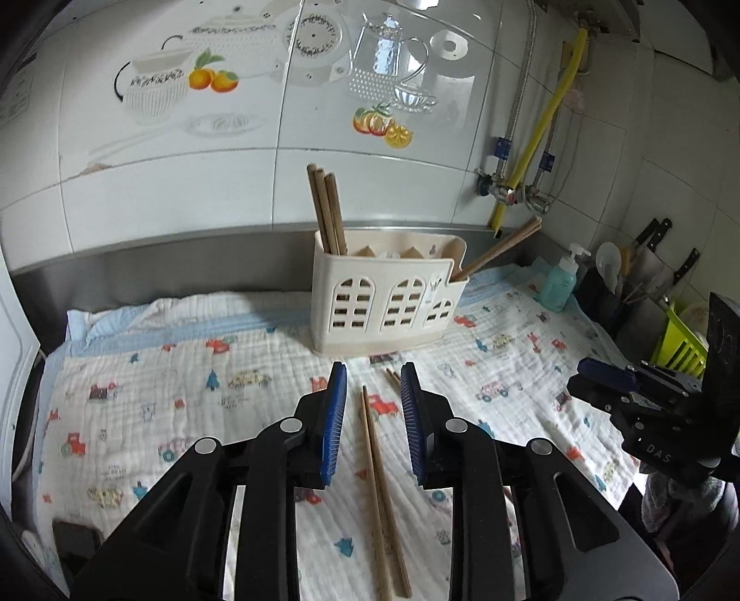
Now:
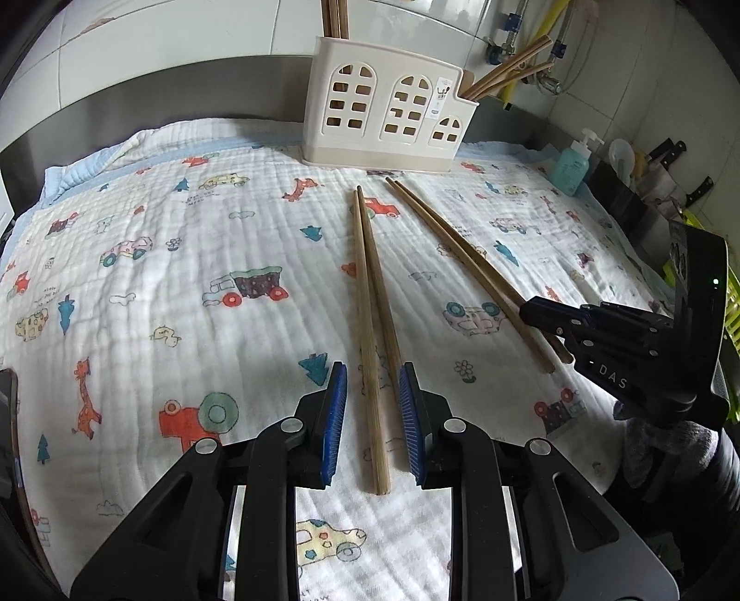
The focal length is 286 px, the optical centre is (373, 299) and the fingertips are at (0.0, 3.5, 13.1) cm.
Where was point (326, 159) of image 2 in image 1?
[334, 351]
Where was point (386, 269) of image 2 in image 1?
[388, 470]
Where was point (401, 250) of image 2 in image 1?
[399, 451]
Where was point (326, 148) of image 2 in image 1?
[333, 344]
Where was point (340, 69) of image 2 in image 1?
[341, 282]
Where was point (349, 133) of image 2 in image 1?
[353, 331]
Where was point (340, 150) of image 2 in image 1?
[345, 344]
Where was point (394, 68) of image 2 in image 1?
[390, 277]
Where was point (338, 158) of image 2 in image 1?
[345, 350]
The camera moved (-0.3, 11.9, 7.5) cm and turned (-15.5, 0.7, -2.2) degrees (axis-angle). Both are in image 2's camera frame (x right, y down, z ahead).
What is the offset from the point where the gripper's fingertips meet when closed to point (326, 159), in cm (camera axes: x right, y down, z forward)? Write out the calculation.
Same point in image 1: (334, 351)
Lens distortion: too large to triangulate
Estimated depth: about 27.8 cm
Right of the camera: about -5.0 cm
Down from the camera: about -15.0 cm
From the fingertips = (right, down, depth) - fingertips = (-5.0, -15.0, 27.8) - (0.0, 3.5, 13.1) = (-5.0, -18.5, 14.7) cm
Is that point where the fingertips would close? no
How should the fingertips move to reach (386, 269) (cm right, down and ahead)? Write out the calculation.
Same point in image 1: (388, 470)
Lens distortion: too large to triangulate
Estimated depth: about 20.2 cm
Right of the camera = (x - centre x) * depth / focal length = (386 - 373) * 20.2 / 286 = 0.9 cm
Down from the camera = (y - centre y) * depth / focal length = (269 - 299) * 20.2 / 286 = -2.1 cm
From the fingertips = (right, down, depth) - fingertips = (0.9, -2.1, 20.2) - (0.0, 3.5, 13.1) = (0.9, -5.6, 7.1) cm
Is that point where the fingertips would close? no
